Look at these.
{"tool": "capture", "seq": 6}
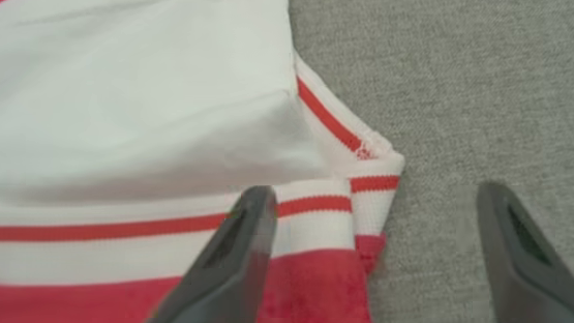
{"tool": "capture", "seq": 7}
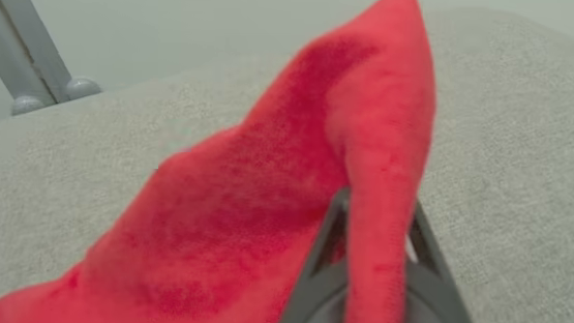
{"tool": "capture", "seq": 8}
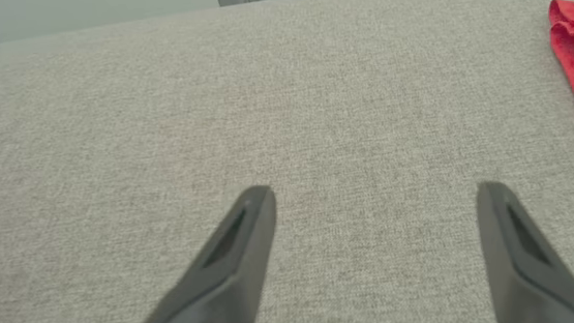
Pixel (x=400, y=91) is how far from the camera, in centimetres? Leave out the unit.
26.4
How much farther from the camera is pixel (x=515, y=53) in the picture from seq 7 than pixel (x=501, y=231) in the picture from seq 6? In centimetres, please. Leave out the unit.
23.7
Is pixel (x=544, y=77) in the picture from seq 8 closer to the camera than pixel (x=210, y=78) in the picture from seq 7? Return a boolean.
true
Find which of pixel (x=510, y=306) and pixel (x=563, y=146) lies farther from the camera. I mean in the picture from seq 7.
pixel (x=563, y=146)
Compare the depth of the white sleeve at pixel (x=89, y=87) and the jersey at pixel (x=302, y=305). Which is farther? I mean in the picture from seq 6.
white sleeve
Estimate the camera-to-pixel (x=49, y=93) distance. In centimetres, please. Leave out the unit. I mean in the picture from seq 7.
70.5
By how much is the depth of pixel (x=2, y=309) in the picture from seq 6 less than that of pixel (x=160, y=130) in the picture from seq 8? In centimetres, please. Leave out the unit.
15.1
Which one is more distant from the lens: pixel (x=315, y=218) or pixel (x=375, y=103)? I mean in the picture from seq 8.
pixel (x=375, y=103)
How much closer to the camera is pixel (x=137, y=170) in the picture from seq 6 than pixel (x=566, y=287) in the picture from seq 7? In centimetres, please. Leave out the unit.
6.5
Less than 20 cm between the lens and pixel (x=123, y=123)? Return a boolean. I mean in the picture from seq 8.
false
